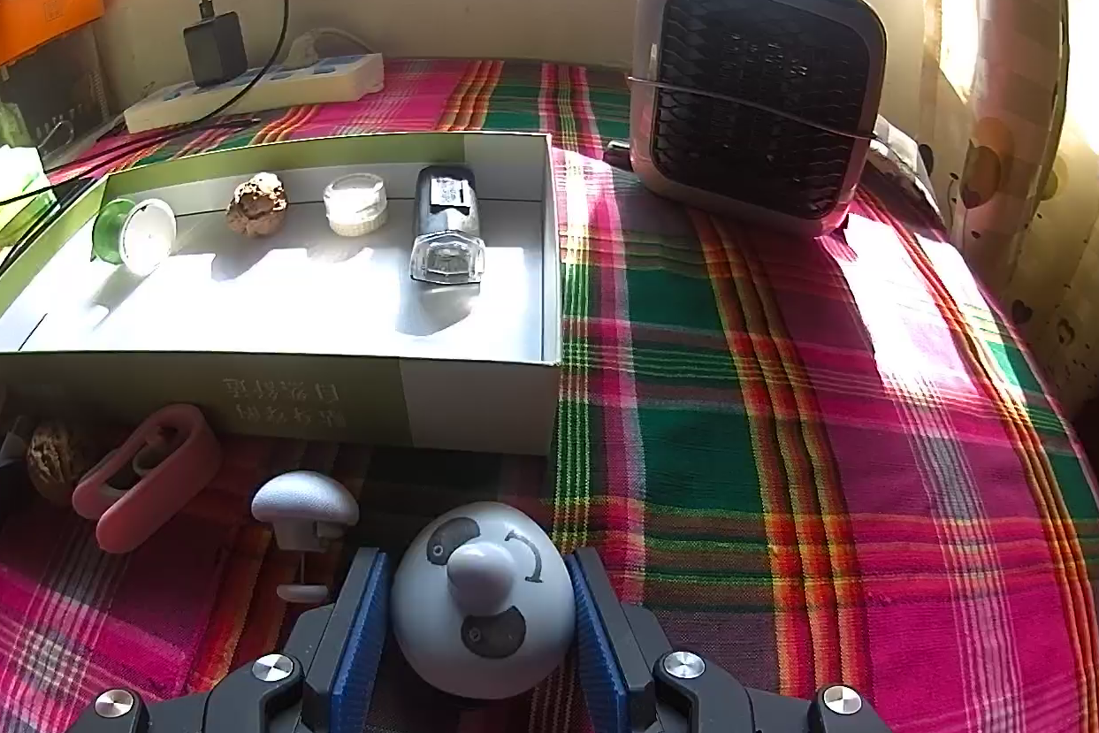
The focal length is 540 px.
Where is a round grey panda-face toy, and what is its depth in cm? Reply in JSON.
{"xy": [482, 589], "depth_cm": 10.1}
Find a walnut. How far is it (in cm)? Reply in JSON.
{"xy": [261, 202], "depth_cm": 20.9}
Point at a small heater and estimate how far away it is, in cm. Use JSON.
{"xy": [757, 62], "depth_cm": 16.6}
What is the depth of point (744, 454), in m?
0.147
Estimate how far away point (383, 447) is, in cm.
15.2
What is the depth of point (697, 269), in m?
0.208
